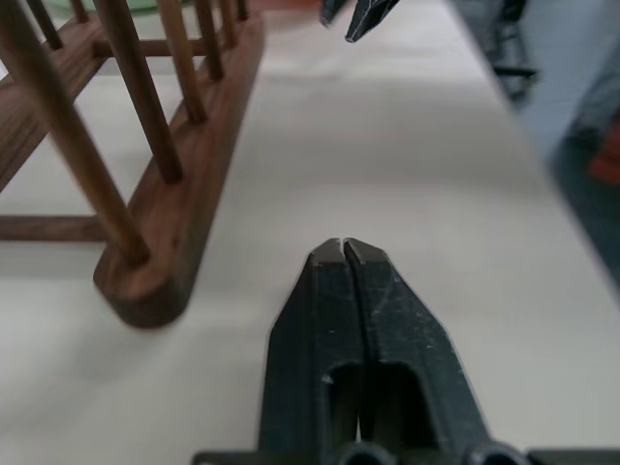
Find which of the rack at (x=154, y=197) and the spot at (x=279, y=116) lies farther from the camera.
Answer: spot at (x=279, y=116)
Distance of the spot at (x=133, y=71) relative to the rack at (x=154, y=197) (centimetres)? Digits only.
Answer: 4.2
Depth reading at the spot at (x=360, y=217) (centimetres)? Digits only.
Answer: 16.0
